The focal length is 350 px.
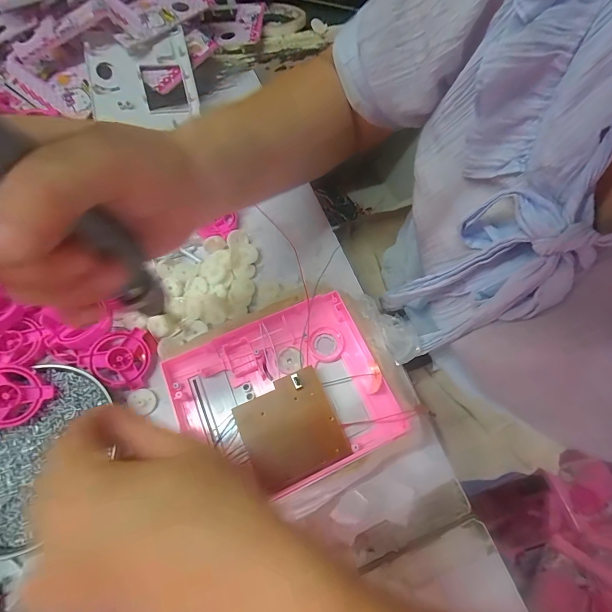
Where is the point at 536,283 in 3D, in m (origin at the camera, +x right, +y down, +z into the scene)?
(0.134, -0.013, 0.197)

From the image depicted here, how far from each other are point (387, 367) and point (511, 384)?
3.71 inches

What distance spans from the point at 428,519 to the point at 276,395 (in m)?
0.162

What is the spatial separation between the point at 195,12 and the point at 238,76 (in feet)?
0.272

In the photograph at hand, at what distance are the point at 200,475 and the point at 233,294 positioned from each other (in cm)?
22.3

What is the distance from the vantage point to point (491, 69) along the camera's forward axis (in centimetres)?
18.6

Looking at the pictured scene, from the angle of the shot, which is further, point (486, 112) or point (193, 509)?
point (486, 112)

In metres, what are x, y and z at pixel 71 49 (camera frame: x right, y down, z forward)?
(-0.270, -0.296, 0.410)

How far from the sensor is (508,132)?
209 millimetres

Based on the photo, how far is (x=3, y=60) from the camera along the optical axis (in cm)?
41.4

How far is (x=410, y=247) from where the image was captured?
0.370 metres

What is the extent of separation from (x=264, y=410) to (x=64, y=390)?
0.177m

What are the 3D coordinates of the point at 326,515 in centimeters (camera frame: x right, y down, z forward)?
(1.7, 16.8, 27.6)

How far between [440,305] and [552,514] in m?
0.653

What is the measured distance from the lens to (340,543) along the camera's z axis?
27.3 cm

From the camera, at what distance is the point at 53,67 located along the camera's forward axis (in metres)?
0.423

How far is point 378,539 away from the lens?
275 millimetres

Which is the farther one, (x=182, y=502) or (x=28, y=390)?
(x=28, y=390)

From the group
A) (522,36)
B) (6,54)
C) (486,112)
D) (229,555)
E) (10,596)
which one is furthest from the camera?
(6,54)

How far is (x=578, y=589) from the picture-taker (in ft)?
1.732

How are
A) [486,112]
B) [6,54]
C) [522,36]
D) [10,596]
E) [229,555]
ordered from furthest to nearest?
[6,54]
[10,596]
[486,112]
[522,36]
[229,555]

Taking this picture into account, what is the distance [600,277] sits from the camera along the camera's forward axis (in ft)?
0.582

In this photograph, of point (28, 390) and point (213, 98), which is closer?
point (28, 390)
